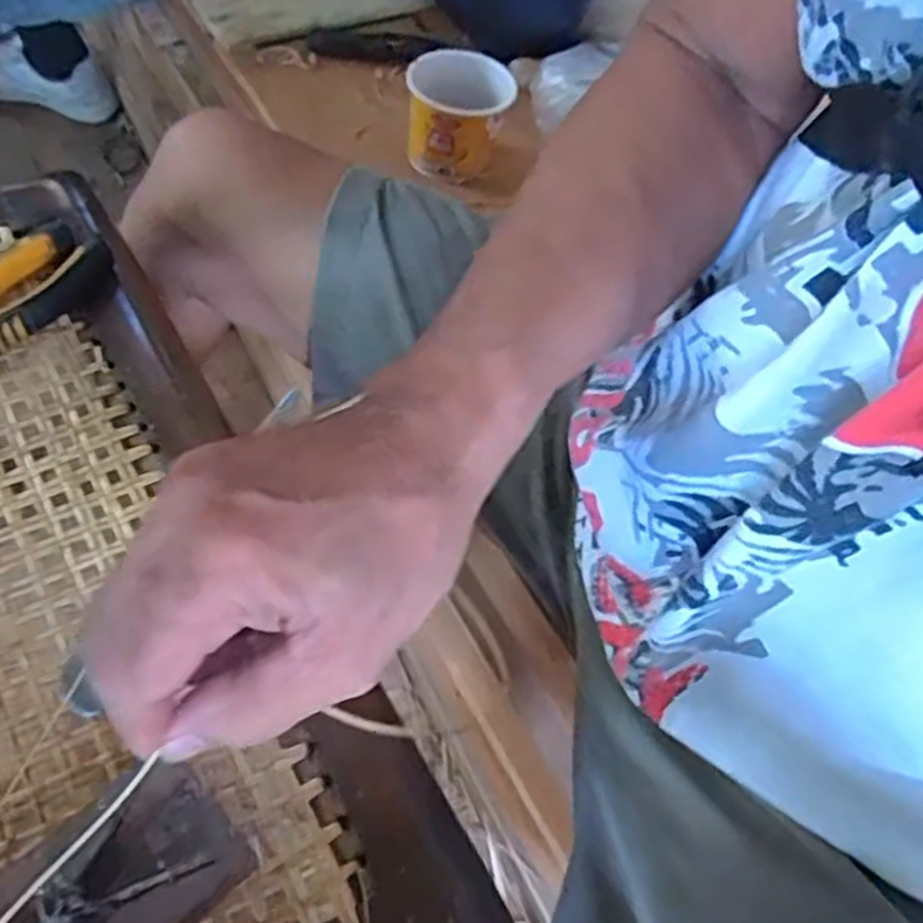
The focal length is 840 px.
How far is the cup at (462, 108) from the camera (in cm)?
74.6
